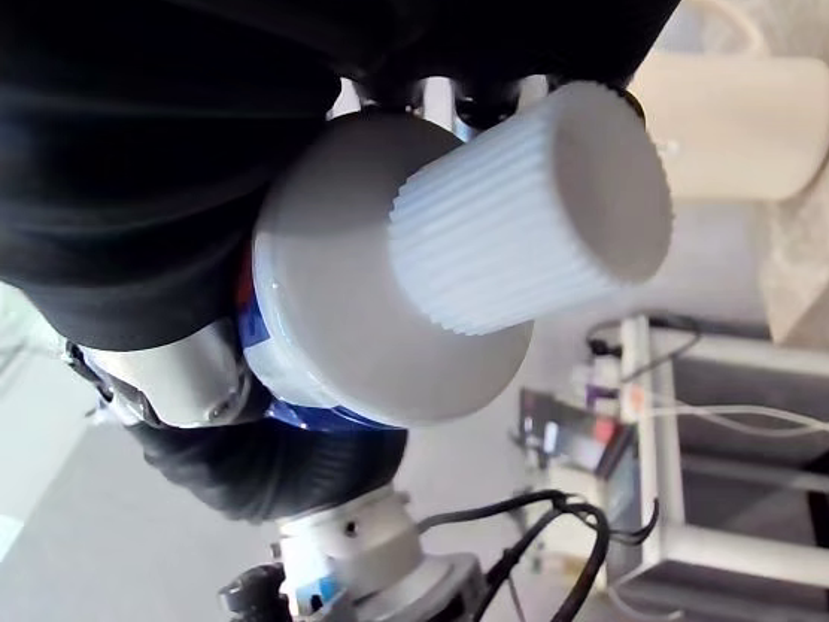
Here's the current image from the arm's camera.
Give me the width of the white ribbed cap at 537,225, please. Report lengths in cm. Answer in a sentence. The estimated width of the white ribbed cap at 537,225 is 3.2 centimetres.
Not the pixel distance, the real one: how far is the cream mug at 737,123 from the white ribbed cap at 537,225 in cm? Answer in a sentence. The distance separating the cream mug at 737,123 and the white ribbed cap at 537,225 is roughly 22.0 centimetres.
Longest side of the white ribbed cap at 537,225 — how long in cm? Answer in a sentence. Taking its longest dimension, the white ribbed cap at 537,225 measures about 5.0 centimetres.
Figure out whether the cream mug at 737,123 or the white ribbed cap at 537,225 is nearer the camera. Answer in a sentence. In the depth comparison of the white ribbed cap at 537,225 and the cream mug at 737,123, the closer one is the white ribbed cap.
